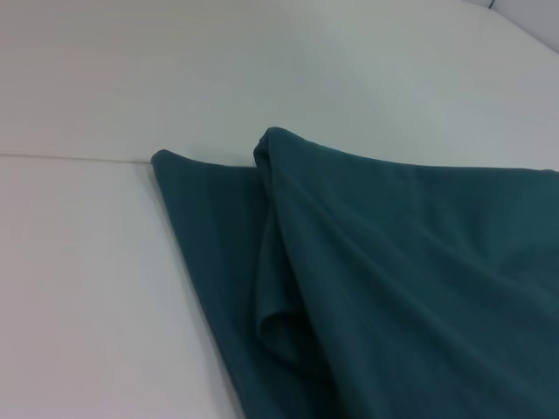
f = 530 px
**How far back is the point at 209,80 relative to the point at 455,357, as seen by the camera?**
The point at 209,80 is 18.9 centimetres farther back.

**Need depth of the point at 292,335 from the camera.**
24.9 centimetres, roughly.

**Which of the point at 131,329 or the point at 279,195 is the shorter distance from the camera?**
The point at 131,329 is closer.

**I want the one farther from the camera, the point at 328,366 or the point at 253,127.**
Looks like the point at 253,127.

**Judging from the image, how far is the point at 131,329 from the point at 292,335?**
7.3 centimetres

